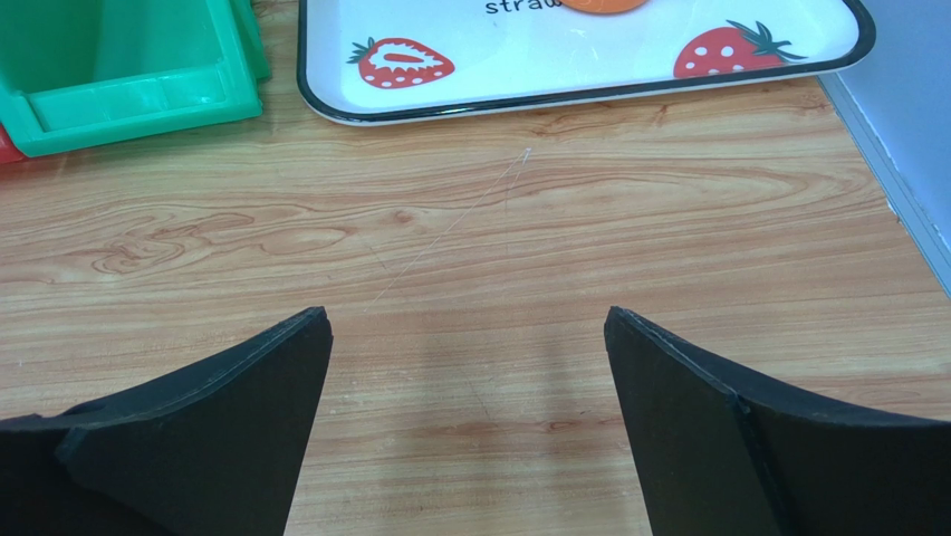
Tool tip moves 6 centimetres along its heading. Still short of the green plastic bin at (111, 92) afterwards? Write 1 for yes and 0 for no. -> 1
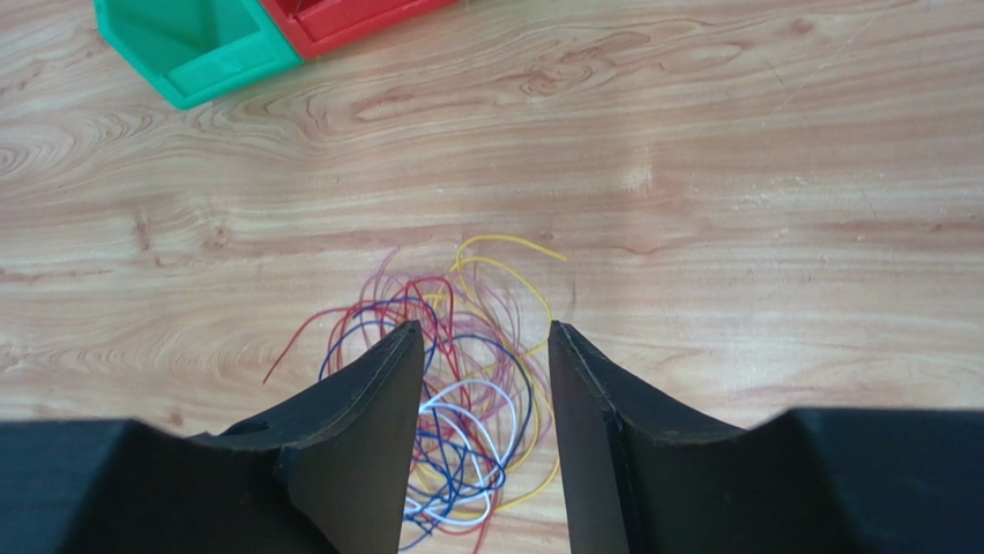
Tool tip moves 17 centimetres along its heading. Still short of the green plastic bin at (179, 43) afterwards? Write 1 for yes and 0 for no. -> 1
